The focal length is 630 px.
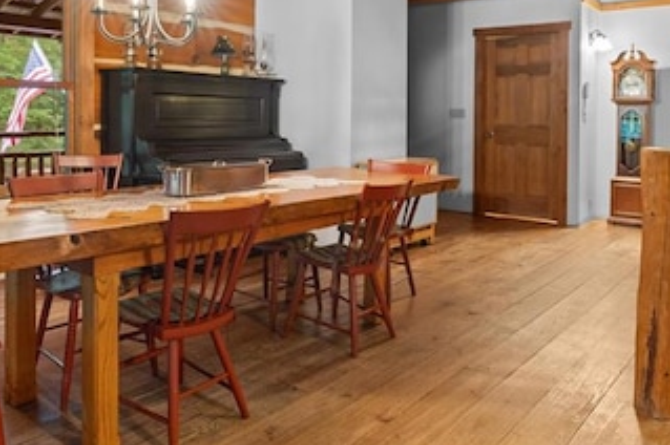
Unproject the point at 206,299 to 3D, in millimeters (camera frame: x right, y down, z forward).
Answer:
(-530, 304, 2600)

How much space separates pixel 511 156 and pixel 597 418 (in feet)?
16.0

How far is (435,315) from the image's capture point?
12.5 feet

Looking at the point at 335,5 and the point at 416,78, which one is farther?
the point at 416,78

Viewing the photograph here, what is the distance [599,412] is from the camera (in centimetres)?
273

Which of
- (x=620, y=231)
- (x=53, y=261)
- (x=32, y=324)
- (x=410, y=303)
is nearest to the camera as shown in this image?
(x=53, y=261)

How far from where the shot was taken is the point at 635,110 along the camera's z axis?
7.10 metres

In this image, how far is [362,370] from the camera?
9.85 ft

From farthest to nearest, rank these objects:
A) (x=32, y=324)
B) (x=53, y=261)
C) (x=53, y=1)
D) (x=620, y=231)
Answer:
(x=620, y=231)
(x=53, y=1)
(x=32, y=324)
(x=53, y=261)

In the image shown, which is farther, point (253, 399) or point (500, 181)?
point (500, 181)

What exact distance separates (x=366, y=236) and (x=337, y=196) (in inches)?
14.5

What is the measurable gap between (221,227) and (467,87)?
5760 millimetres

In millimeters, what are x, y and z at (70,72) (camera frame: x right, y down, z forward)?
(-1929, -1091, 4340)

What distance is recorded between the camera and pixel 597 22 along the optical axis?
7221 mm

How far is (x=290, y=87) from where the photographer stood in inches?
213

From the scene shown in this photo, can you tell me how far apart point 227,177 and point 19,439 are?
54.3 inches

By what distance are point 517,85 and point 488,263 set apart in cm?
276

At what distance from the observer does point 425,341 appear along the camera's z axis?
134 inches

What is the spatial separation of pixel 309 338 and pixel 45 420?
1.38 metres

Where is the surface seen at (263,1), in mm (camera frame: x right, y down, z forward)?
(-645, -1998, 5467)

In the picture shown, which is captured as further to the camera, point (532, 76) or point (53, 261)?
point (532, 76)

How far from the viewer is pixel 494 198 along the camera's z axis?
7376mm

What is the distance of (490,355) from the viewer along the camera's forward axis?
3246 mm
